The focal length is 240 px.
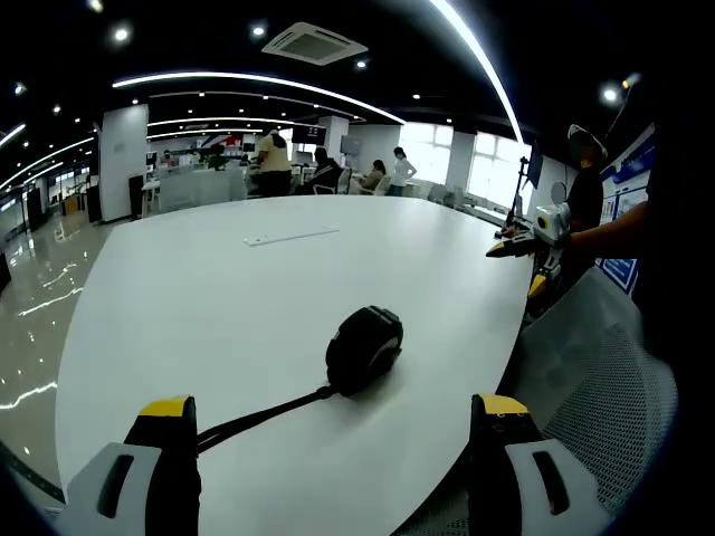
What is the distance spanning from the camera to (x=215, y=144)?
492.7 centimetres

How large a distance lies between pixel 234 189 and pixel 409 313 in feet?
3.73

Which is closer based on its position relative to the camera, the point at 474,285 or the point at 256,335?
the point at 256,335

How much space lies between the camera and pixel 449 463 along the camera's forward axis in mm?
166

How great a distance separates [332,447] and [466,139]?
6.42 m

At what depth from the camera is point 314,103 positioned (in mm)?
4611

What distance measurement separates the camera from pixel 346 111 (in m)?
5.24

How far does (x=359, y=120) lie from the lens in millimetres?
5924

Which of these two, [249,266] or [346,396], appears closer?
[346,396]

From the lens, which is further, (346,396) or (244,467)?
(346,396)

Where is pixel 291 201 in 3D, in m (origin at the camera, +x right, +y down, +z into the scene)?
(-0.259, -0.392, 1.073)

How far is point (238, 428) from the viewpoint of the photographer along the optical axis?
0.590 feet

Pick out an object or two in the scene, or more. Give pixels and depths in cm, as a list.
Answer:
- tape measure (365, 347): 20.8 cm

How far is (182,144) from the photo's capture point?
176.98 inches

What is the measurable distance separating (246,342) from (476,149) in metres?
6.31

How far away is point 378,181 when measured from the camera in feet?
14.90

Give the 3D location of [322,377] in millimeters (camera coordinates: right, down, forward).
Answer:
(-26, 107, 254)

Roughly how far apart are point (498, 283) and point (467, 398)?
455 mm
